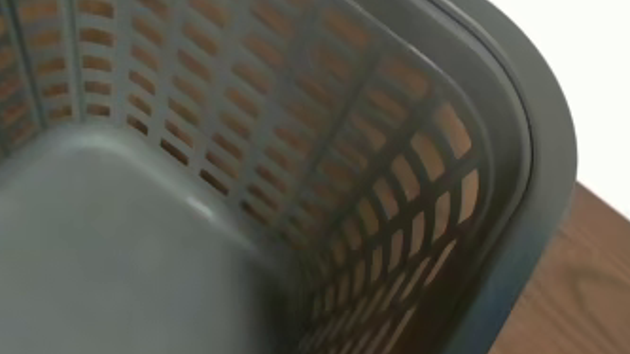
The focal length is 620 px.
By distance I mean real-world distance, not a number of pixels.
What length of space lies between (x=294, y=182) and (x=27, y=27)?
18.1 cm

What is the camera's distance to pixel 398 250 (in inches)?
12.92

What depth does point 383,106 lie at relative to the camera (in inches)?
12.30

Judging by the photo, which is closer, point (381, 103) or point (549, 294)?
point (381, 103)

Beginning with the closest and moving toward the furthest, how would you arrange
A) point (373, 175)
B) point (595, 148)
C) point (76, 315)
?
point (373, 175)
point (76, 315)
point (595, 148)

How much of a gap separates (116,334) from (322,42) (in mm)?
245

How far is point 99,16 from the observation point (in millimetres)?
391

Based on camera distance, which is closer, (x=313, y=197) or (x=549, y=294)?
(x=313, y=197)

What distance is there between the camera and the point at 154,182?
0.473 m

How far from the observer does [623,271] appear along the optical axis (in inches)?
22.81

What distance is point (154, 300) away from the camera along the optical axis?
0.435m

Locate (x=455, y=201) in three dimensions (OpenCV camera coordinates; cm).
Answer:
(6.5, 1.2, 28.2)

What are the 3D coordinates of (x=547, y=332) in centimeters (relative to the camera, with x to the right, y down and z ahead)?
(20.8, 13.8, 52.4)

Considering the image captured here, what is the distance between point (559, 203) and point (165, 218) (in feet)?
1.017

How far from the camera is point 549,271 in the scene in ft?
1.824

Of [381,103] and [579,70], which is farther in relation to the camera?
[579,70]

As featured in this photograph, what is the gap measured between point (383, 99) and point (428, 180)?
4.7 centimetres

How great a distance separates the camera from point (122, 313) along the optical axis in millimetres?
425

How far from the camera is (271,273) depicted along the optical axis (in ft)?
1.538

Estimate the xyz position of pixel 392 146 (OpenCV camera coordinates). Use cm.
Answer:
(4.1, -1.6, 32.4)

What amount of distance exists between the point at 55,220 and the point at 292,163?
17.6cm

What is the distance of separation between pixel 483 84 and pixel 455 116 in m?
0.025

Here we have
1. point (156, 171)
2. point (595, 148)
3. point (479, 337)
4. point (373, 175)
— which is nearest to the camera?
point (479, 337)
